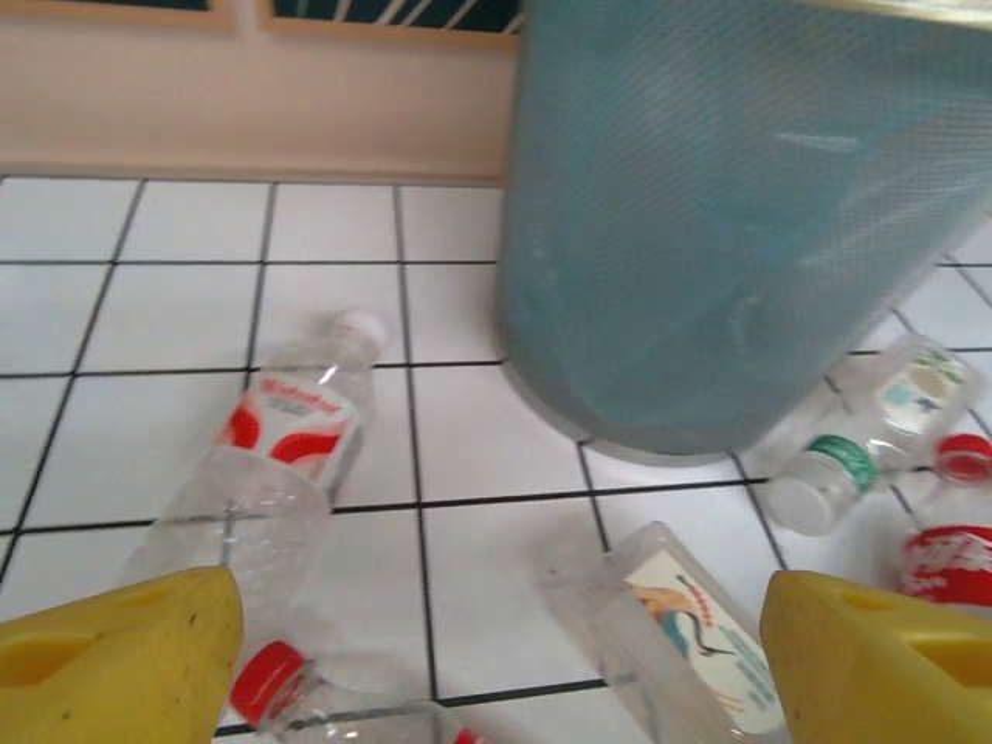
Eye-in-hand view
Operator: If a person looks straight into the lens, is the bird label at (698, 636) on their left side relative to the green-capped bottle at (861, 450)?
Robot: no
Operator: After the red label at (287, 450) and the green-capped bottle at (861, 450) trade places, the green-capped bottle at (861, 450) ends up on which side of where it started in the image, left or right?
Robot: left
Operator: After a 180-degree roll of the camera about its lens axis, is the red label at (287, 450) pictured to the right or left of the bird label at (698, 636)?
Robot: right
